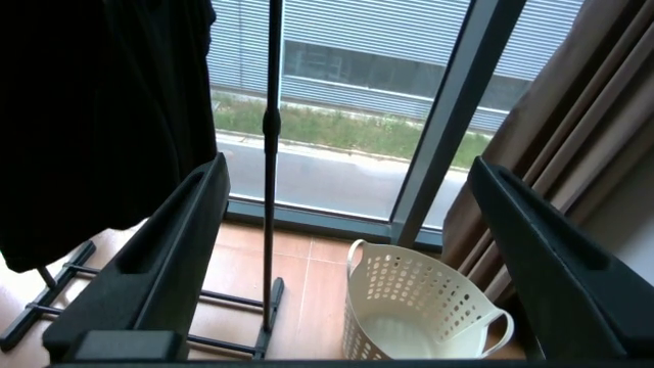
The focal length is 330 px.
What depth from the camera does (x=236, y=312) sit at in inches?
45.81

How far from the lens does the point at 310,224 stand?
1.484 meters

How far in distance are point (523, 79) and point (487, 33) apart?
0.869 feet

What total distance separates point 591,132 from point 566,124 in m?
0.088

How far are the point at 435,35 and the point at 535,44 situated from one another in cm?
27.7

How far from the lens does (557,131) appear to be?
100.2 centimetres

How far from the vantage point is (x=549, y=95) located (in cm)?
94.8

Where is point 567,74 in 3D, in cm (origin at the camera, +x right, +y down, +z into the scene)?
(67.0, -30.6, 89.9)

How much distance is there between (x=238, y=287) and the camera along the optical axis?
48.54 inches

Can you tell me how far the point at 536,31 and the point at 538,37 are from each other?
1.9 centimetres

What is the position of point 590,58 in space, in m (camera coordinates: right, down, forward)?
(0.702, -0.334, 0.861)

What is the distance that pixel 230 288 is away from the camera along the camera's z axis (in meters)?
1.225

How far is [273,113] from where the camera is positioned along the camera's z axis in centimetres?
60.4

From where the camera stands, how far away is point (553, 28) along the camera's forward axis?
891 millimetres

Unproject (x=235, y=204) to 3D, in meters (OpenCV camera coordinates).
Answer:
(-0.405, 0.091, 1.510)

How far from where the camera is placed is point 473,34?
0.877 metres

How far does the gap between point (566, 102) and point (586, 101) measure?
0.046 meters

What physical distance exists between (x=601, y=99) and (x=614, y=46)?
14.3 cm
